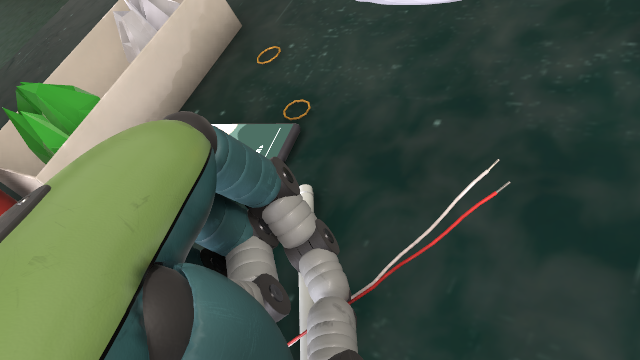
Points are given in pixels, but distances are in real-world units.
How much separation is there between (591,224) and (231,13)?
43.6 cm

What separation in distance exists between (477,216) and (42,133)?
1.261ft

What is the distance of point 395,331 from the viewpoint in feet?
1.001

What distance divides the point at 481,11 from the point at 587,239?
23.0 centimetres

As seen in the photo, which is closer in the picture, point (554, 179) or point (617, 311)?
point (617, 311)

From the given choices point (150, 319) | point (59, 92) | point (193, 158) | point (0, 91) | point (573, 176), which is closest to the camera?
point (150, 319)

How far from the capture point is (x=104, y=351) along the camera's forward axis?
79mm

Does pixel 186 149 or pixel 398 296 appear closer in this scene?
pixel 186 149

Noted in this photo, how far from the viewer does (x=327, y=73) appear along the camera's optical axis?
482 mm

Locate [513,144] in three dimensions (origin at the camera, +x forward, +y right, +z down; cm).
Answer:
(34.8, 12.5, -2.3)

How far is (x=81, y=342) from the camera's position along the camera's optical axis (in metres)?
0.077

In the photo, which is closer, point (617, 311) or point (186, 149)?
point (186, 149)

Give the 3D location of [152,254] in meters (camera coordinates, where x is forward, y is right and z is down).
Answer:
(0.098, -0.030, 0.014)

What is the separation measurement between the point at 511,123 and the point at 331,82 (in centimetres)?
16.9

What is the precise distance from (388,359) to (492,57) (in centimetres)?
23.8

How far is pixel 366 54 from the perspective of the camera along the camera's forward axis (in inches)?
18.67

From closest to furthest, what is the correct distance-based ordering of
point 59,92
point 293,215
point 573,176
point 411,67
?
1. point 293,215
2. point 573,176
3. point 411,67
4. point 59,92

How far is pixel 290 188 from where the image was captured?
0.583ft

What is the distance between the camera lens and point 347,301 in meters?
0.180

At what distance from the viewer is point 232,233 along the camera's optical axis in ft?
0.564

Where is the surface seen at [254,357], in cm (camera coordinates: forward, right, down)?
(10.2, -1.2, 3.4)

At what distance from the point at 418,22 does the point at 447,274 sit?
0.818 ft

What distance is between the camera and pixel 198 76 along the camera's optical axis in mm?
565
